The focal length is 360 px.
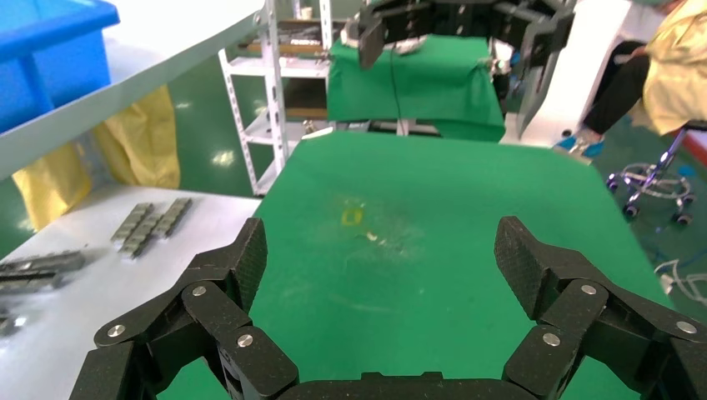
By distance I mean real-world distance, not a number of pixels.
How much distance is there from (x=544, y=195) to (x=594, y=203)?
0.085 m

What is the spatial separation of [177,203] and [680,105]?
2219mm

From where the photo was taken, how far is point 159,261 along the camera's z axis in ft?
2.179

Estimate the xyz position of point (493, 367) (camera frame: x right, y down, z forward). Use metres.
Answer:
(0.156, 0.184, 0.406)

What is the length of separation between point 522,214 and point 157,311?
0.623 m

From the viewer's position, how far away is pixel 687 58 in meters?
1.647

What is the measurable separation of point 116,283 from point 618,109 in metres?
2.291

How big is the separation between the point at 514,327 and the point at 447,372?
111 millimetres

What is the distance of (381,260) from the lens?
0.534m

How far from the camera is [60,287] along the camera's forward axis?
613 millimetres

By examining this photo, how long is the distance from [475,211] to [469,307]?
0.205 meters

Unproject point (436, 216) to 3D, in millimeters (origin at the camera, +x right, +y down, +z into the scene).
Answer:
(138, 20, 612)

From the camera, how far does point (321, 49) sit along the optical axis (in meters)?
1.739

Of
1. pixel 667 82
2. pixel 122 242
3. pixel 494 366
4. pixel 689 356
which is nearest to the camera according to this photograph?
pixel 689 356

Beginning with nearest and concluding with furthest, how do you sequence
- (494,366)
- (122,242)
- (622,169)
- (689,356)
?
(689,356) < (494,366) < (122,242) < (622,169)

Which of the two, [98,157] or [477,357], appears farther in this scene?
[98,157]

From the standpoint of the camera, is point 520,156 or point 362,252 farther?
point 520,156

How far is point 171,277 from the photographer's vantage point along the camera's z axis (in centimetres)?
63.1

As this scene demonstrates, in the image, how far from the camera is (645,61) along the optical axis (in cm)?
173.1

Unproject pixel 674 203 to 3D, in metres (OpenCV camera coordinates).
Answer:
(1.956, -0.005, 2.198)

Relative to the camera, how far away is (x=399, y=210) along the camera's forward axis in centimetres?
62.4

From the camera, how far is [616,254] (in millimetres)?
549

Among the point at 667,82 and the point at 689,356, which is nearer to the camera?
the point at 689,356
